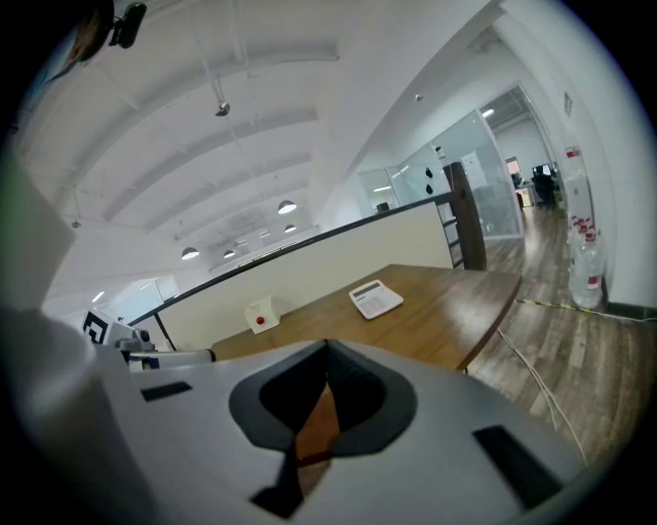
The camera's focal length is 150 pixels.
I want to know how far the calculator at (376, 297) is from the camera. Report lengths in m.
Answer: 0.453
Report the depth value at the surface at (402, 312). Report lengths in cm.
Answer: 36.5
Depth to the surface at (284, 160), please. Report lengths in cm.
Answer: 316.7
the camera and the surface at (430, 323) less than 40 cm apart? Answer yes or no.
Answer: Yes.
